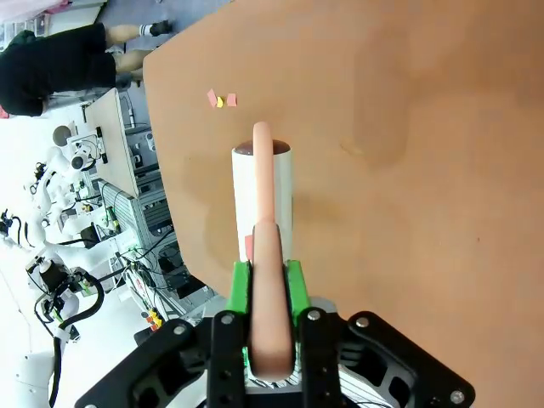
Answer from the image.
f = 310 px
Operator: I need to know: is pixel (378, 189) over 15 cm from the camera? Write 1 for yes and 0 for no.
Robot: 1
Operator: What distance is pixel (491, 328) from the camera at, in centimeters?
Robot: 24.9 cm
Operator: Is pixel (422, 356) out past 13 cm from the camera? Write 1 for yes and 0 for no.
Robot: 0
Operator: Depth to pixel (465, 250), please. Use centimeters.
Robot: 25.7 cm
